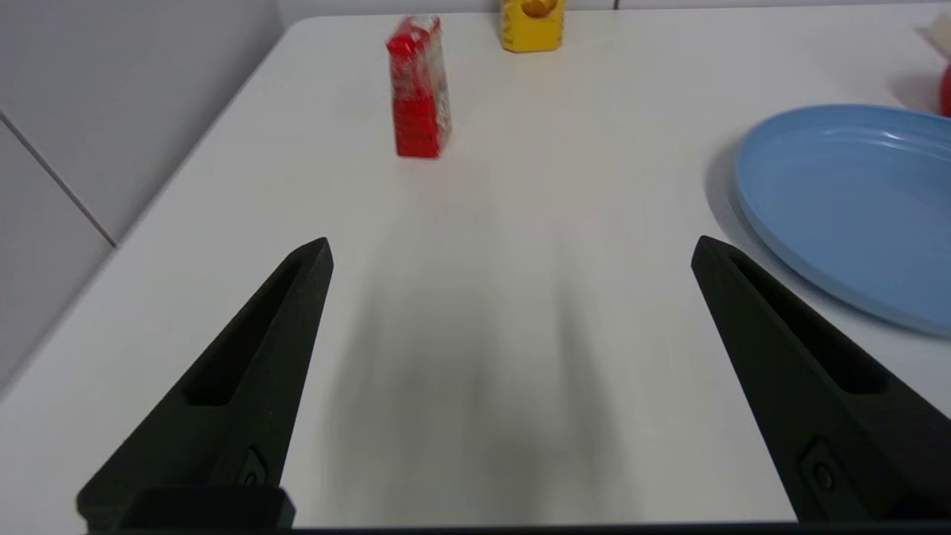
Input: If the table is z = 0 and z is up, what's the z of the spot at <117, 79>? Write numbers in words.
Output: Seven centimetres.
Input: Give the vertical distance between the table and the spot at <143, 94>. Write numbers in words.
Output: Five centimetres.
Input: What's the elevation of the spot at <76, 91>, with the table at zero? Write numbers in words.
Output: Eight centimetres.
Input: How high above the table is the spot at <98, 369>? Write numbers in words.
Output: Zero centimetres.
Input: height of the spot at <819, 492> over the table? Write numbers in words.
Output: Thirteen centimetres.
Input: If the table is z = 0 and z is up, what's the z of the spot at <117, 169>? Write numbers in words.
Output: Three centimetres.
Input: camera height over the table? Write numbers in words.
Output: Twenty-one centimetres.
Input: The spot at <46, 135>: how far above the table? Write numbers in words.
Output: Seven centimetres.
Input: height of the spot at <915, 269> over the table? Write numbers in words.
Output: Zero centimetres.
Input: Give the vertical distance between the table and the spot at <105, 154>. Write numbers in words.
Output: Four centimetres.
